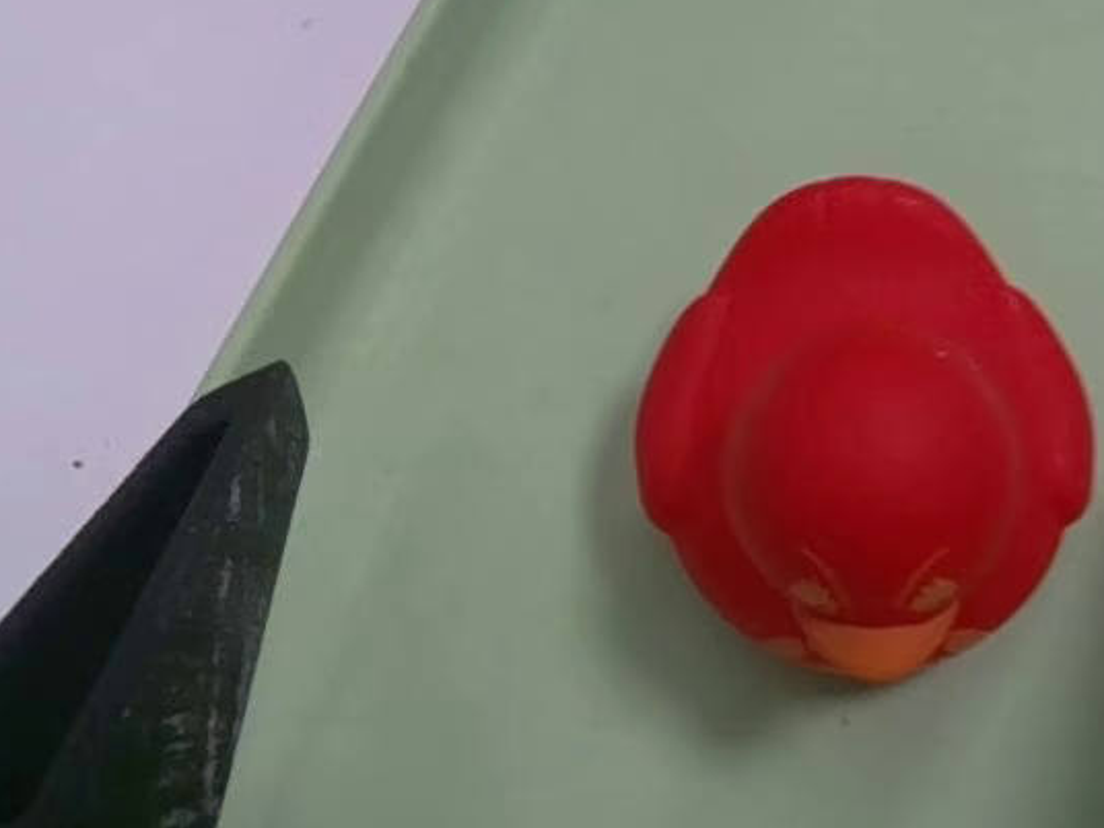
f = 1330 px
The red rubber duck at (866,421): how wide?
4.4 centimeters
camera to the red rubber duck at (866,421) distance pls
11.0 centimeters
